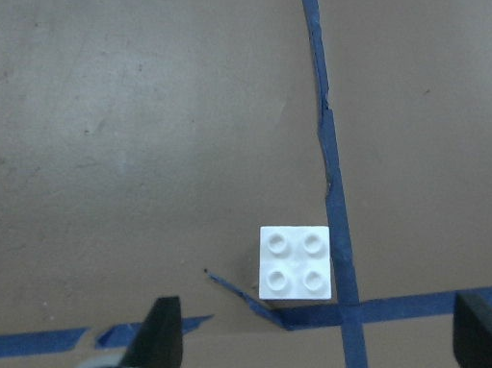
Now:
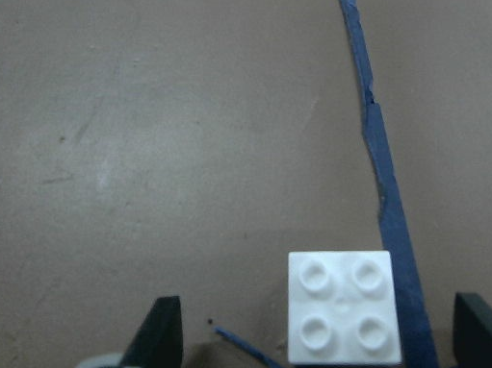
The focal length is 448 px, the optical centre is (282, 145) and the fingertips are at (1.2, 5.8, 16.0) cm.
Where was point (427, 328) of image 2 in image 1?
[353, 274]
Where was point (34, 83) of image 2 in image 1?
[57, 82]
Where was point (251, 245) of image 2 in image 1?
[234, 217]
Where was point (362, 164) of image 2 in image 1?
[316, 158]
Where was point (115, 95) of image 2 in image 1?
[125, 96]
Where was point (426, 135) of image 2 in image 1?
[364, 137]
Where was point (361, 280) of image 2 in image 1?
[308, 246]
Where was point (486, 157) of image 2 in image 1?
[407, 154]
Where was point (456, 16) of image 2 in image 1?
[397, 37]
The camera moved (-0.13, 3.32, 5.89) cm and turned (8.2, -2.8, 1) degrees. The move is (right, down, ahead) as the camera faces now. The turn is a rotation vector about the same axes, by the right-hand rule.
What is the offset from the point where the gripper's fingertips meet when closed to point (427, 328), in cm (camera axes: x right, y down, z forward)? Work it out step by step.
Match in image 1: (353, 274)
Lens distortion: small
Without the rotation = (353, 274) rotated by (-8.2, 2.8, -1) degrees = (383, 347)
Disparity in x = 383 - 427 = -44 px
Pixels from centre = 383 - 282 = 101 px
Depth = (focal length · move right - pixels from centre · move ahead) / disparity = (448 · (-0.13) - 101 · 5.89) / (-44) = (-58.24 - 594.89) / (-44) = -653.13 / (-44) = 14.8 cm
Right of the camera = (x - centre x) · depth / focal length = (427 - 282) · 14.8 / 448 = 4.8 cm
Down from the camera = (y - centre y) · depth / focal length = (328 - 145) · 14.8 / 448 = 6.0 cm
From the fingertips = (right, down, depth) - fingertips = (4.8, 6.0, 14.8) - (1.2, 5.8, 16.0) = (3.6, 0.2, -1.2) cm
Between the fingers? maybe
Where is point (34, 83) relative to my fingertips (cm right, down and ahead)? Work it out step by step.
Match in image 1: (57, 82)
Lens distortion: small
Without the rotation = (57, 82) rotated by (-8.2, 2.8, -1) degrees = (85, 151)
Disparity in y = 151 - 83 = 68 px
Pixels from centre = 151 - 145 = 6 px
Depth = (focal length · move down - pixels from centre · move ahead) / disparity = (448 · 3.32 - 6 · 5.89) / 68 = (1487.36 - 35.34) / 68 = 1452.02 / 68 = 21.4 cm
Right of the camera = (x - centre x) · depth / focal length = (34 - 282) · 21.4 / 448 = -11.8 cm
Down from the camera = (y - centre y) · depth / focal length = (83 - 145) · 21.4 / 448 = -3.0 cm
From the fingertips = (right, down, depth) - fingertips = (-11.8, -3.0, 21.4) - (1.2, 5.8, 16.0) = (-13.0, -8.8, 5.4) cm
Between the fingers? no
